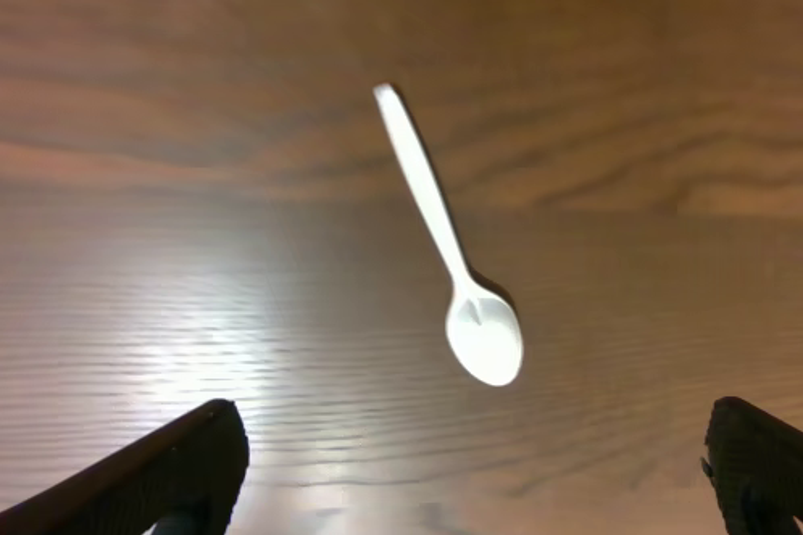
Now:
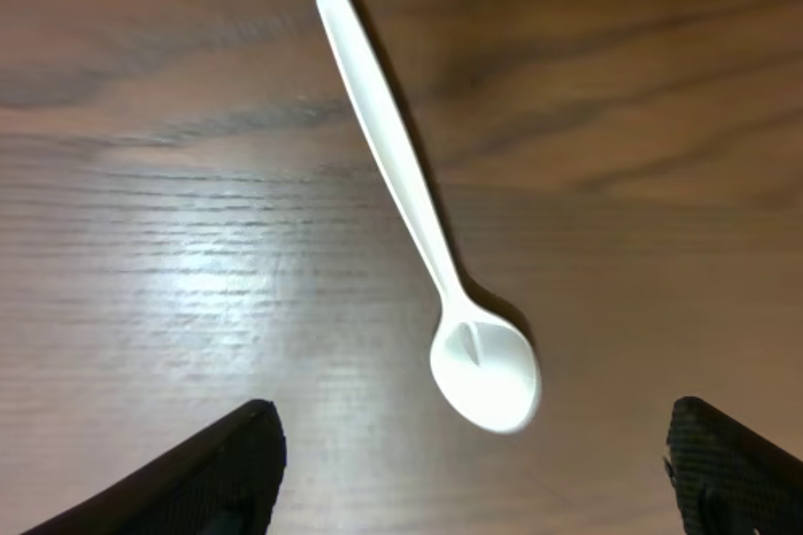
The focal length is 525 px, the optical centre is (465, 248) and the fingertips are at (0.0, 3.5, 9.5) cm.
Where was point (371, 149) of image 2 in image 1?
[410, 187]
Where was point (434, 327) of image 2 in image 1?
[448, 303]
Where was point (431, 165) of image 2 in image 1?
[445, 192]
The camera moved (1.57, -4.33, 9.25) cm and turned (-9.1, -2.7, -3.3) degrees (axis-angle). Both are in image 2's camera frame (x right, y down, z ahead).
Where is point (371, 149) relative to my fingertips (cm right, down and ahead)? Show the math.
Same point in image 1: (410, 187)
Lens distortion: small
Without the rotation = (410, 187) rotated by (9.1, 2.7, 3.3) degrees = (440, 98)
Parallax in x = 440 − 371 = 69 px
Pixels from centre = 440 − 465 = -25 px
Depth = (focal length × move right − pixels from centre × move ahead) ÷ parallax = (525 × 1.57 − (-25) × 9.25) ÷ 69 = (824.25 − (-231.25)) ÷ 69 = 1055.5 ÷ 69 = 15.3 cm
Right of the camera = (x − centre x) × depth ÷ focal length = (371 − 465) × 15.3 ÷ 525 = -2.7 cm
Down from the camera = (y − centre y) × depth ÷ focal length = (149 − 248) × 15.3 ÷ 525 = -2.9 cm
Offset = (right, down, depth) − fingertips = (-2.7, -2.9, 15.3) − (0.0, 3.5, 9.5) = (-2.7, -6.4, 5.8) cm
Between the fingers? no
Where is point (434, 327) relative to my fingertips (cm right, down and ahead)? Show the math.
Same point in image 1: (448, 303)
Lens distortion: small
Without the rotation = (448, 303) rotated by (9.1, 2.7, 3.3) degrees = (472, 219)
Parallax in y = 219 − 327 = -108 px
Pixels from centre = 219 − 248 = -29 px
Depth = (focal length × move down − pixels from centre × move ahead) ÷ parallax = (525 × (-4.33) − (-29) × 9.25) ÷ (-108) = (-2273.25 − (-268.25)) ÷ (-108) = -2005 ÷ (-108) = 18.6 cm
Right of the camera = (x − centre x) × depth ÷ focal length = (434 − 465) × 18.6 ÷ 525 = -1.1 cm
Down from the camera = (y − centre y) × depth ÷ focal length = (327 − 248) × 18.6 ÷ 525 = 2.8 cm
Offset = (right, down, depth) − fingertips = (-1.1, 2.8, 18.6) − (0.0, 3.5, 9.5) = (-1.1, -0.7, 9.1) cm
Between the fingers? no
